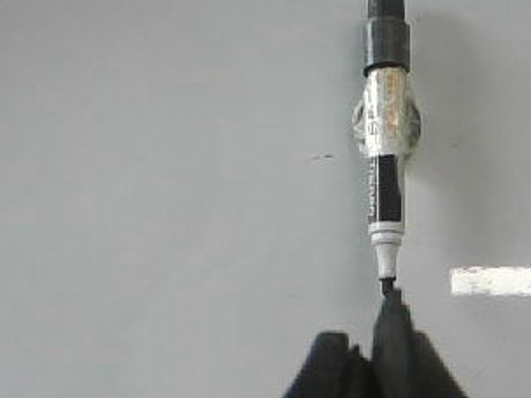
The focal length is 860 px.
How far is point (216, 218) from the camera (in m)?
0.376
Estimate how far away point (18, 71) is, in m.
0.388
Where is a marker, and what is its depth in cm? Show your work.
Location: (386, 118)
Endpoints: (356, 137), (417, 137)
Apparent size = 417 - 356 = 61 px
True size ≈ 2.7 cm
Distance = focal length × true size / apparent size = 860 × 2.7 / 61 = 38.1 cm
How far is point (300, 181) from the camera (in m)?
0.378
